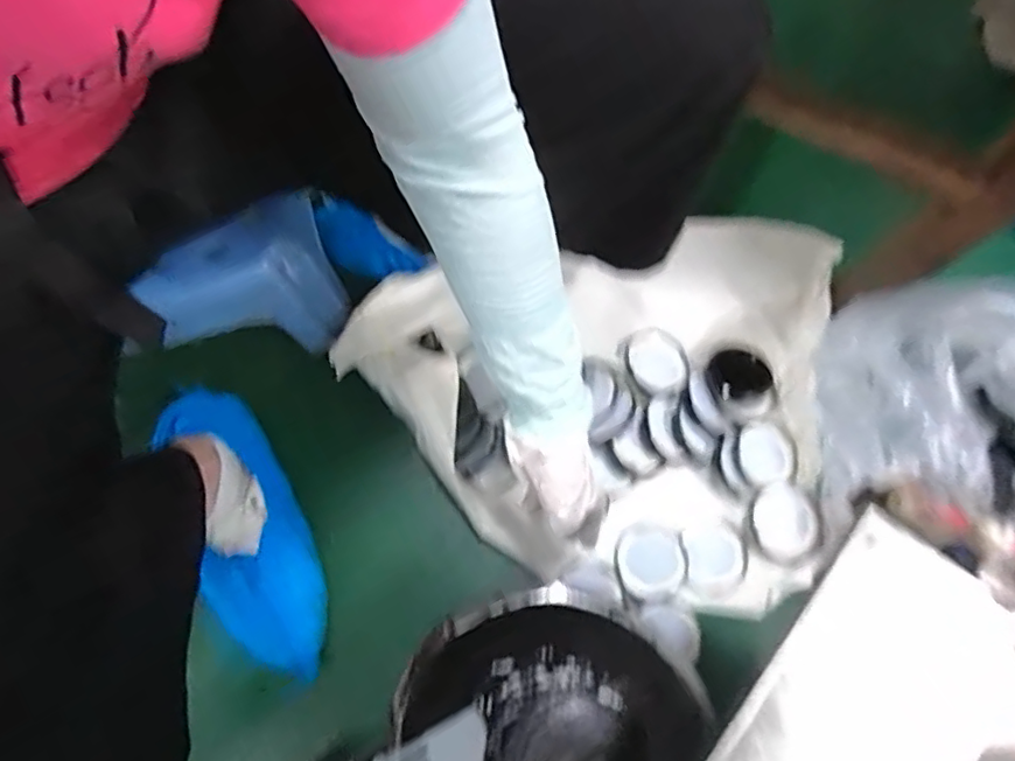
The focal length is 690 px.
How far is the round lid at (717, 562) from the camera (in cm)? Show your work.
Opposite edges: (714, 524), (714, 599)
Real size ≈ 7.0 cm
Apparent size = 599 - 524 = 75 px
Distance = focal length · real size / apparent size = 690 · 7.0 / 75 = 64.4 cm
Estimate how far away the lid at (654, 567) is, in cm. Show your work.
Opposite edges: (649, 525), (649, 601)
Real size ≈ 7.1 cm
Apparent size = 601 - 525 = 76 px
Distance = focal length · real size / apparent size = 690 · 7.1 / 76 = 64.5 cm
